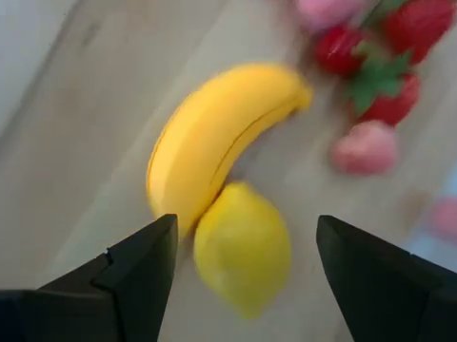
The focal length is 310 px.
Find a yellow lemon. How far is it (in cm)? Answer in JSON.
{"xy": [241, 249], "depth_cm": 12.9}
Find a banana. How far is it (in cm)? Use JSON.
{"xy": [218, 133], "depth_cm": 13.1}
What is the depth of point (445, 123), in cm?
18.2
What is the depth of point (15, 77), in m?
0.143
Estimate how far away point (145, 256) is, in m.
0.073
